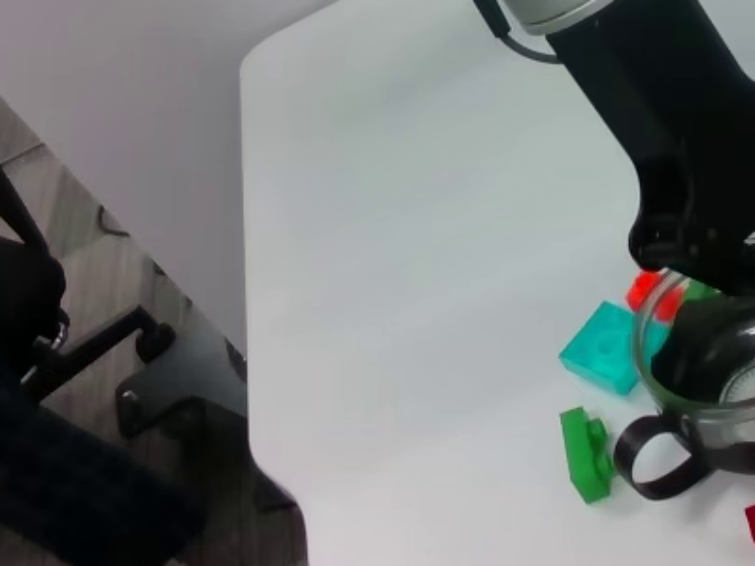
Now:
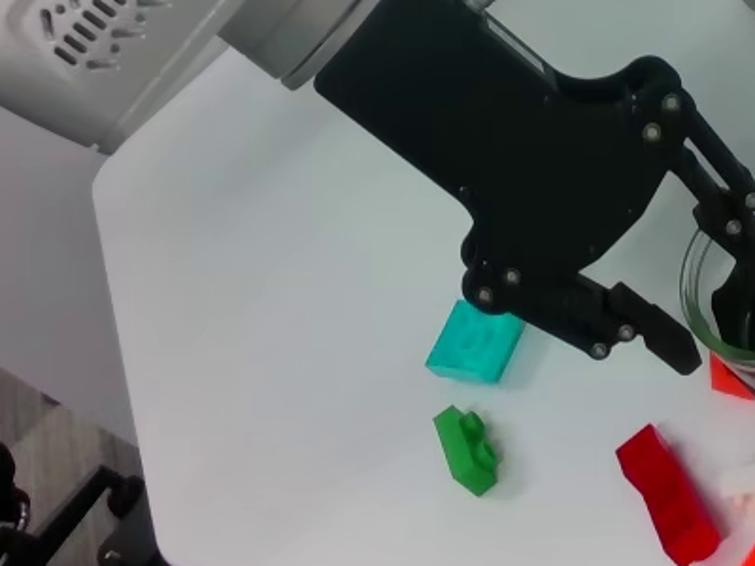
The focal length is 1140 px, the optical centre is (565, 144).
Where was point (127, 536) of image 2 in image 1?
[148, 382]
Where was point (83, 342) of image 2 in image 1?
[188, 206]
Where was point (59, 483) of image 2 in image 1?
[93, 311]
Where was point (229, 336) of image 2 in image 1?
[356, 259]
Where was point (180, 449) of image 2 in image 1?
[288, 355]
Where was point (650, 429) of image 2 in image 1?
out of view
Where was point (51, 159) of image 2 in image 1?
[210, 28]
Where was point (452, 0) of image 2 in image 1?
moved
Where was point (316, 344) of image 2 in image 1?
[444, 295]
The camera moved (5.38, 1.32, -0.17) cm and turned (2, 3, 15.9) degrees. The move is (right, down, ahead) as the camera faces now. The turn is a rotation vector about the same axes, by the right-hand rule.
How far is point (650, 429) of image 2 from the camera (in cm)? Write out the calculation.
Match in image 1: out of view, so can't triangulate
Depth ≈ 36.6 cm
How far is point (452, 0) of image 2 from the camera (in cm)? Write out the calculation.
Match in image 1: it moved, so can't triangulate
Depth ≈ 25.9 cm
